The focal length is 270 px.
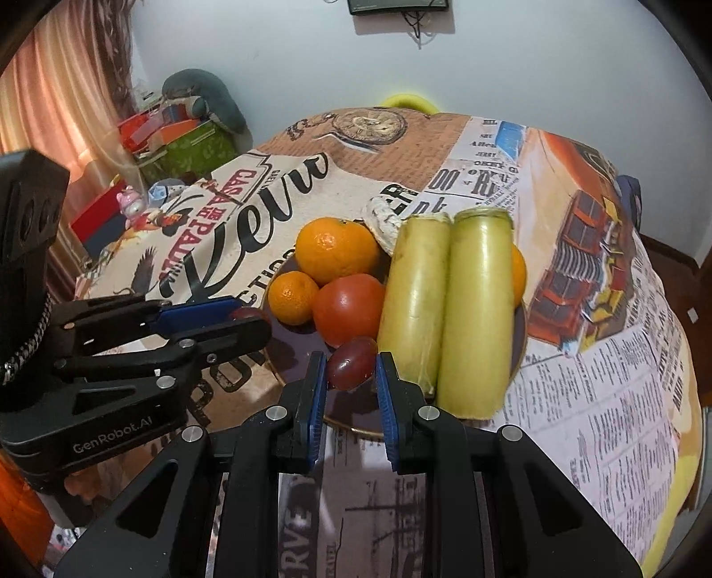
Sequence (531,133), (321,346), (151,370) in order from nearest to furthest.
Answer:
1. (151,370)
2. (321,346)
3. (531,133)

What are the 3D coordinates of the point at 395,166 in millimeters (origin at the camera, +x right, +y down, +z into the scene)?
(66, -178, 352)

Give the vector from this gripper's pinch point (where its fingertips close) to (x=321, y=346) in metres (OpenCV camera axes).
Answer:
(-0.019, -0.001, 0.057)

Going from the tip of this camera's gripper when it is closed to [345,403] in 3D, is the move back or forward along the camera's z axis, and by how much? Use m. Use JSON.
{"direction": "forward", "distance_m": 0.019}

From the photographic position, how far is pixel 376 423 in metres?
0.135

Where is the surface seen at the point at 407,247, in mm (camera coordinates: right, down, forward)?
(34, -27, 153)

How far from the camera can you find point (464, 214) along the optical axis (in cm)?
13.3

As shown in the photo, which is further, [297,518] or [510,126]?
[510,126]

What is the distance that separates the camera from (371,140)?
0.391 m

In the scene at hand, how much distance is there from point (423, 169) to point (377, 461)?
35.0 cm

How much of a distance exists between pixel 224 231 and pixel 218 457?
261 millimetres

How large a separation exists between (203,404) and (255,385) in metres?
0.045

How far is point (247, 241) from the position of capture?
285 mm

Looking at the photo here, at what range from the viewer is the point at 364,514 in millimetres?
113

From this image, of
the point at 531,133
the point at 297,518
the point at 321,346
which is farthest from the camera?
the point at 531,133

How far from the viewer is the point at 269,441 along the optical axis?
2.59 inches

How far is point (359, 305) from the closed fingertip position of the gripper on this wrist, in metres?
0.041

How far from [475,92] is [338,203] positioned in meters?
1.035

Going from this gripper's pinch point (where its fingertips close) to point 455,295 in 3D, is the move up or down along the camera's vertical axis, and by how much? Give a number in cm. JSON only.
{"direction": "up", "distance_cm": 3.6}

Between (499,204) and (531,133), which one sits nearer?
(499,204)

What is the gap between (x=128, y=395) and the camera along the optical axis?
6.6 centimetres

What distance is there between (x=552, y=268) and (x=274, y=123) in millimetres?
1472

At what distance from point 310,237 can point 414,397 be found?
140 millimetres

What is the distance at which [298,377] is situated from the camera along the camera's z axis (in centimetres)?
15.9

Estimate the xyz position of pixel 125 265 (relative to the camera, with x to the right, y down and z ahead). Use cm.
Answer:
(-29.4, -3.8, 27.5)

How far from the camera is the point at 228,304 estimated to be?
0.150m
